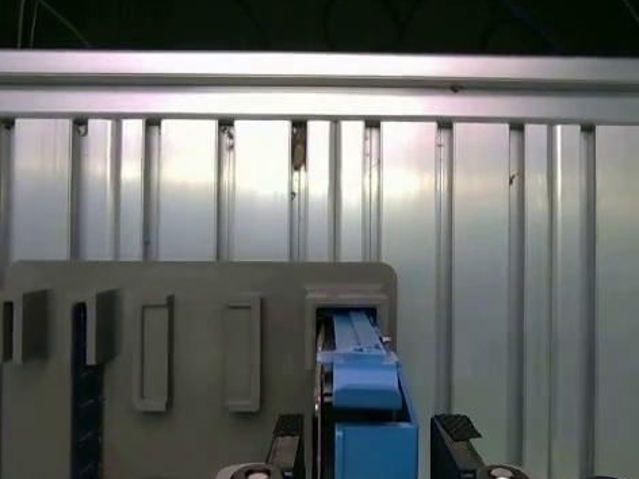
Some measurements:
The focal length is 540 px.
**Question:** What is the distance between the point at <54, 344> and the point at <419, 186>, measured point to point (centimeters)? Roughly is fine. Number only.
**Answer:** 21

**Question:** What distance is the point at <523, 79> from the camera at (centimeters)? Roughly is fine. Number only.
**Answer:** 29

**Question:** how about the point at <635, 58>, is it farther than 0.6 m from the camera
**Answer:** nope

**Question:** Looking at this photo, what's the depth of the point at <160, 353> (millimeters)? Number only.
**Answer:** 277

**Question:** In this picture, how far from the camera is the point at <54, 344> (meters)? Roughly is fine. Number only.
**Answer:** 0.29

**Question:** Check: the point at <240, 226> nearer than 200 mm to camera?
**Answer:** nope

